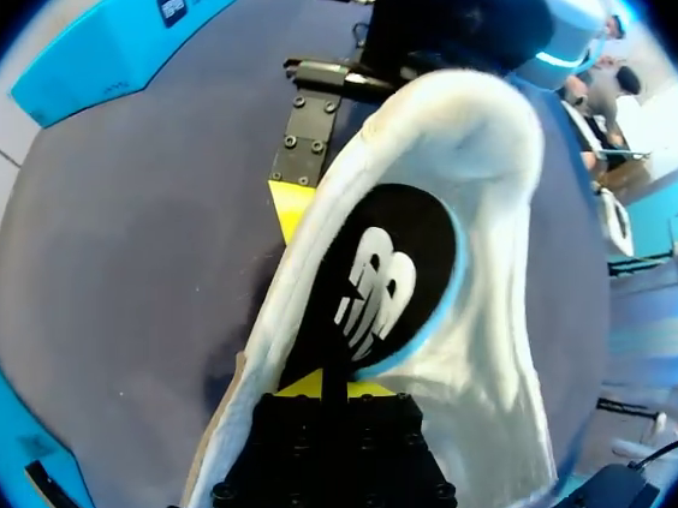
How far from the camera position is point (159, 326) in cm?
13.4

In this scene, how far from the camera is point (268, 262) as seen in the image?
155 millimetres

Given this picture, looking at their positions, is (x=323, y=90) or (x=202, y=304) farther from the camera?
(x=202, y=304)

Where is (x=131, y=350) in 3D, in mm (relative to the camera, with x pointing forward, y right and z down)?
(126, -147, 65)

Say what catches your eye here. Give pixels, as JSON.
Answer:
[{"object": "dark insole", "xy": [381, 279]}]

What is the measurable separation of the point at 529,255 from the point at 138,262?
0.32m

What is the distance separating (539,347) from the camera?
0.17m

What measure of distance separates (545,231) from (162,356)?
34.7 centimetres

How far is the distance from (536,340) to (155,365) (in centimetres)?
30.7

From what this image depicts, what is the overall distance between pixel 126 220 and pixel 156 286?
6.5 centimetres

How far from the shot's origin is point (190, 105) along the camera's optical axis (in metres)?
0.18

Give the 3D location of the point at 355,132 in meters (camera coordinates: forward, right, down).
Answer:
(0.188, 0.013, -0.098)

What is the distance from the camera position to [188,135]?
0.17 m

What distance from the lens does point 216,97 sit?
0.598 ft

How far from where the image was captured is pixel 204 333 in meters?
0.14

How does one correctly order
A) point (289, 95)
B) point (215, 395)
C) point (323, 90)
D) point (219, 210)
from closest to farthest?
point (323, 90), point (215, 395), point (219, 210), point (289, 95)

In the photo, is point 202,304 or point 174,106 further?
point 174,106

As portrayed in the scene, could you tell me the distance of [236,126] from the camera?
6.92 inches
